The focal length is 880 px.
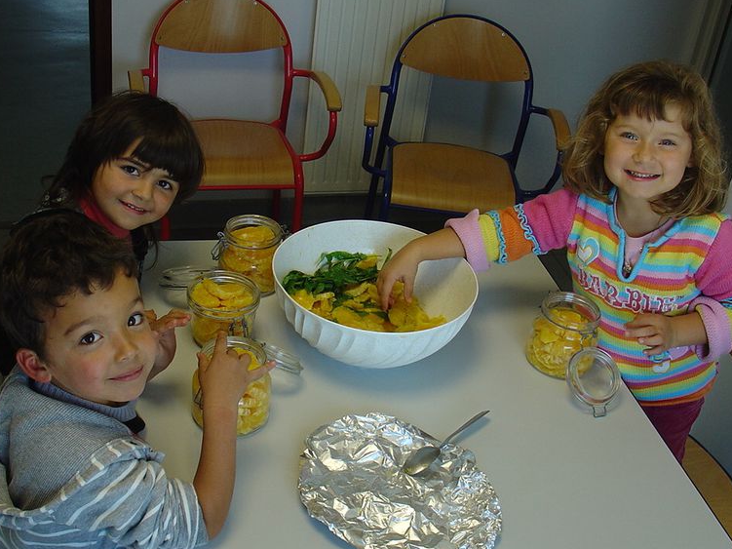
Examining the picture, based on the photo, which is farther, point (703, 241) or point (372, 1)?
point (372, 1)

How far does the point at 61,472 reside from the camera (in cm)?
100

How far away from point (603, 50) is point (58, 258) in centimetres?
270

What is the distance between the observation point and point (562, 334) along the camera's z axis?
1413mm

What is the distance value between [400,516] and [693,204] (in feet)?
2.39

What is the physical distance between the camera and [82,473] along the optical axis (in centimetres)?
98

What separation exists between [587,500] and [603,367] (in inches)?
11.0

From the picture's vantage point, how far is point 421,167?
108 inches

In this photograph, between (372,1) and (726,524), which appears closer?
(726,524)

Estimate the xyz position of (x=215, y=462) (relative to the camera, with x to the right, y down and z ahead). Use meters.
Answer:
(-0.19, 0.24, 1.09)

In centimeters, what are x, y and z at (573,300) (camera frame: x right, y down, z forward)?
(34, 4, 146)

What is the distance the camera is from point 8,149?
3.42 meters

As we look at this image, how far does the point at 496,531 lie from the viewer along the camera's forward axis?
110 cm

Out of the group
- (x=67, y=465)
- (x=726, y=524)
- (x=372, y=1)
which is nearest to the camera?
(x=67, y=465)

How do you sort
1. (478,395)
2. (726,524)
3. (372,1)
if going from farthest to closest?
(372,1), (726,524), (478,395)

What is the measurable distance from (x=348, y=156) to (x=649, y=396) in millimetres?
1931

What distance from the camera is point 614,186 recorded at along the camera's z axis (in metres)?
1.56

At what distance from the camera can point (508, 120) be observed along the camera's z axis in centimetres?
337

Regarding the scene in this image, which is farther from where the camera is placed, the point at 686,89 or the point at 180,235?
the point at 180,235

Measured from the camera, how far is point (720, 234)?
1.47 metres

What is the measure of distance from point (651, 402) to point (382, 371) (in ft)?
1.74

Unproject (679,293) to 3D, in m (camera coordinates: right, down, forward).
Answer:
(0.53, 0.03, 1.50)

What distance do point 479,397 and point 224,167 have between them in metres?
1.43
